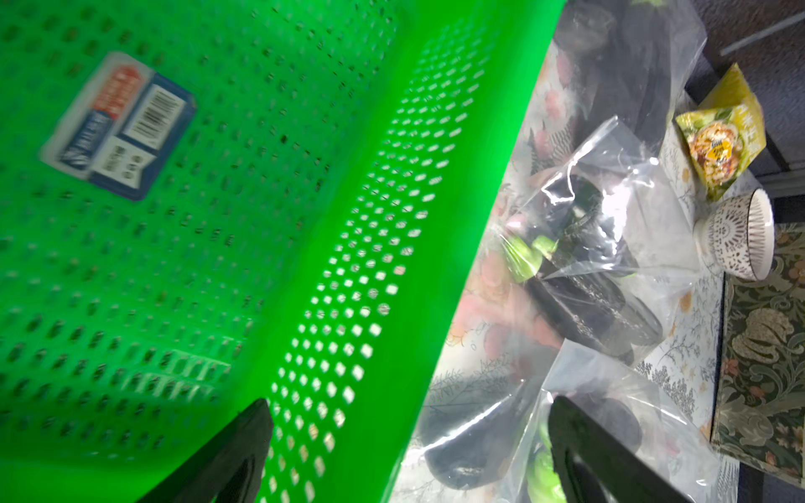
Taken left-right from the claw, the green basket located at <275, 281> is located 0.072 m to the left.
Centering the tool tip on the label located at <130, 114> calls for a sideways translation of 0.125 m to the left.
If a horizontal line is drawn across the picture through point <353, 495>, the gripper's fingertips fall above it.
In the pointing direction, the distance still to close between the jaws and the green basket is 0.069 m.
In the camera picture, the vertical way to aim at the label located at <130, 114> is up.
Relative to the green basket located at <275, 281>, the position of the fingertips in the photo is lower.
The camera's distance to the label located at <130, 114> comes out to 0.127 m.
